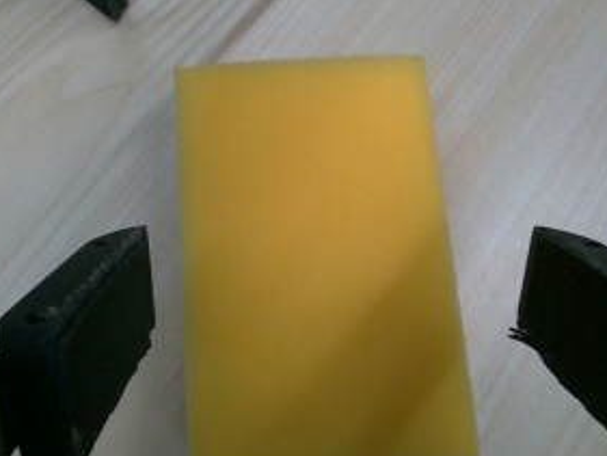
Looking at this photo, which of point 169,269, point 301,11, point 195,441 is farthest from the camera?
point 301,11

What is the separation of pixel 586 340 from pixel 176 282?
0.353 feet

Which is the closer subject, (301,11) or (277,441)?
(277,441)

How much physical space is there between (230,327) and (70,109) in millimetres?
94

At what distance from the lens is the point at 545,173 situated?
0.524 ft

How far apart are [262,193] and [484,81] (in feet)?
0.320

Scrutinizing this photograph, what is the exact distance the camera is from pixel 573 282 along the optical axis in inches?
3.21

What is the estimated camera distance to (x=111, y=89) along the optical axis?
15.3 centimetres

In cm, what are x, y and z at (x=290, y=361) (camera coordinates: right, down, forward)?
(-0.3, 3.2, 11.2)

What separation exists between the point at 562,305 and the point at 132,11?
157 mm

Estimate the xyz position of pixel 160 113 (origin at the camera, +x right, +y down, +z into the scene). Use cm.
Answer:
(-4.7, -3.8, 15.3)

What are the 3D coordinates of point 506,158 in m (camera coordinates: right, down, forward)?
(0.069, -0.024, 0.160)

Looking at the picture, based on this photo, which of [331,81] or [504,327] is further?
[504,327]

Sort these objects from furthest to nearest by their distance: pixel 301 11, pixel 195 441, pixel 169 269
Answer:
1. pixel 301 11
2. pixel 169 269
3. pixel 195 441

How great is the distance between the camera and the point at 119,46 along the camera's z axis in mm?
156

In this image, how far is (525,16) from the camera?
171 millimetres

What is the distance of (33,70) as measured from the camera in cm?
15.2

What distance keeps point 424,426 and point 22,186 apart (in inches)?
5.34

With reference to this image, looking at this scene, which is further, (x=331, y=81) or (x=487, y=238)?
(x=487, y=238)

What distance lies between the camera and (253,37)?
0.160m

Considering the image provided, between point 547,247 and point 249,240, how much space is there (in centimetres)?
6.6

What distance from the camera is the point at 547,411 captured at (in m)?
0.145

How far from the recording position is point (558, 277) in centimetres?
8.5
